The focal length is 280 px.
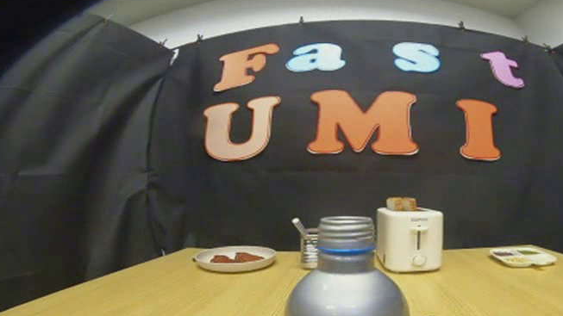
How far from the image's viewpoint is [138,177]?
0.923 meters

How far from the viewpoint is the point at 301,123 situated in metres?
0.837

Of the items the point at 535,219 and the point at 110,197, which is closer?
the point at 535,219

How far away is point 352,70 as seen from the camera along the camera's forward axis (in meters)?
0.827

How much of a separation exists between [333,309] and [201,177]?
855 mm

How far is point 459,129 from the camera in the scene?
2.263 feet

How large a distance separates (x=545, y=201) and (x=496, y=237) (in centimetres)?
21.6

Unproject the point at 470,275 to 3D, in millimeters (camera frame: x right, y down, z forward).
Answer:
(338, 229, 382)

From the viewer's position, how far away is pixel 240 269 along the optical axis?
20.63 inches

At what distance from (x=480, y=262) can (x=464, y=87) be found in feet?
1.940

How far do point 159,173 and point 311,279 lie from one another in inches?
36.04

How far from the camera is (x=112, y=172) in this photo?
2.819 ft

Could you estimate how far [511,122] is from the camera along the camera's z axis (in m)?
0.641

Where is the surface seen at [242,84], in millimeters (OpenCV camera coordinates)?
(-139, -290, 935)

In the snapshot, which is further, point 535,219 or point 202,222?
point 202,222

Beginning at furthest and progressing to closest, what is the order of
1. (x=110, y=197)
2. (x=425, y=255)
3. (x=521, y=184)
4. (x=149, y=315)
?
(x=110, y=197), (x=521, y=184), (x=425, y=255), (x=149, y=315)

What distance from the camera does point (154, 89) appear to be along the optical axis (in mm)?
1022

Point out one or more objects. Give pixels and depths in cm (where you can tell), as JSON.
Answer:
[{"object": "small tray", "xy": [522, 256], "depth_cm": 42.1}, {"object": "small jar", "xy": [308, 248]}, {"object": "plate", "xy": [234, 257]}, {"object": "white toaster", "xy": [409, 239], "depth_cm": 46.2}, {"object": "wooden table", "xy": [132, 310], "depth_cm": 32.1}]
